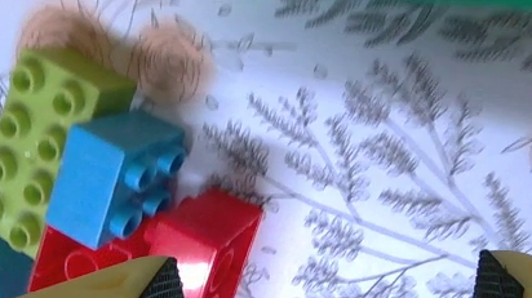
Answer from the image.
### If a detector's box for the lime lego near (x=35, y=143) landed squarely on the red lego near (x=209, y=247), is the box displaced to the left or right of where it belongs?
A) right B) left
A)

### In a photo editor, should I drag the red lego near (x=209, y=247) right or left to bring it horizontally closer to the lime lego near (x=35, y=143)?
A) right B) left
B)

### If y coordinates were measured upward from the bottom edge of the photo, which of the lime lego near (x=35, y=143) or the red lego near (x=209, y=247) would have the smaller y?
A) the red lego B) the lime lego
A)

